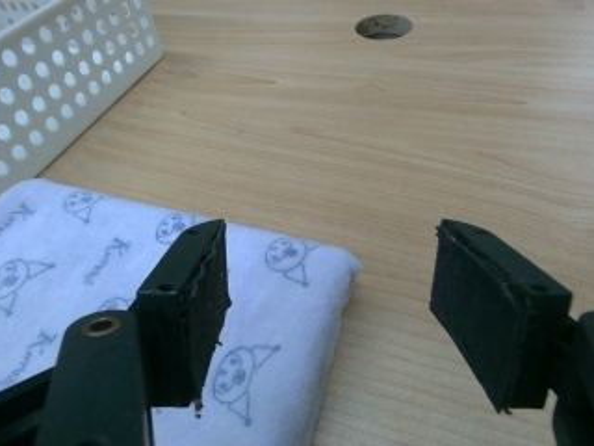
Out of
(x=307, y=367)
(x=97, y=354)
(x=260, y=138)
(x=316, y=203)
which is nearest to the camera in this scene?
(x=97, y=354)

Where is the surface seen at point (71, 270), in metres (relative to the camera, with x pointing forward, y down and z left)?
(0.180, 0.021, 0.101)

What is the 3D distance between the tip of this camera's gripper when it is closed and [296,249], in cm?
5.8

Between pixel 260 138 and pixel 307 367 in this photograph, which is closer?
pixel 307 367

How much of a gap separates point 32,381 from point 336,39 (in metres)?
0.344

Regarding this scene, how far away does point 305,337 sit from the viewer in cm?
14.4

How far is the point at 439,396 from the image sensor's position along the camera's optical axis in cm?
15.3

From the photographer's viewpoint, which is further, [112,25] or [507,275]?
[112,25]

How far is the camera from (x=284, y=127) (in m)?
0.273

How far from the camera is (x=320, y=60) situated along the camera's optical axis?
0.325 m

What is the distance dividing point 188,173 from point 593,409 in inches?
9.07

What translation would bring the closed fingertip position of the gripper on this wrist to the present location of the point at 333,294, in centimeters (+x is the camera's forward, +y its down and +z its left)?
(4.3, 2.1, -0.5)

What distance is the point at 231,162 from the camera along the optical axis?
0.837ft

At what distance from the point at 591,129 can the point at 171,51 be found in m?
0.332

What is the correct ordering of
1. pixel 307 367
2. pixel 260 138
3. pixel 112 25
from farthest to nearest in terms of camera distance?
pixel 112 25 > pixel 260 138 > pixel 307 367

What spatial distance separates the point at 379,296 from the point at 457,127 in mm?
133

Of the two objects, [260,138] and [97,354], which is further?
[260,138]

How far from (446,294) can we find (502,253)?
0.70 inches

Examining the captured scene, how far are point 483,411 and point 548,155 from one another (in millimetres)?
154

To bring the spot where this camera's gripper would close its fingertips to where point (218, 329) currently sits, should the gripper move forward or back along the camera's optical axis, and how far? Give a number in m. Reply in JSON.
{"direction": "back", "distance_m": 0.021}

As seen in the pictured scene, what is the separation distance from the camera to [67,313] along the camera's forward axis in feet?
0.545

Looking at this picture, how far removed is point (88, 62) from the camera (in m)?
0.281

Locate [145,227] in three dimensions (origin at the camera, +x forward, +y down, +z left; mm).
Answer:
(193, 2, 73)

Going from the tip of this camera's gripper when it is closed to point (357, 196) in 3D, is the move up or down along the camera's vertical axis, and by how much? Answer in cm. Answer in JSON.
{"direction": "up", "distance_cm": 2.1}

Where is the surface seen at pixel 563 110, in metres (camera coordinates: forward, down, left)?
(0.253, -0.071, -0.168)

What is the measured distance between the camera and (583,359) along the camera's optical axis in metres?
0.062

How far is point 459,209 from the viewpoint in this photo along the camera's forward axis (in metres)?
0.211
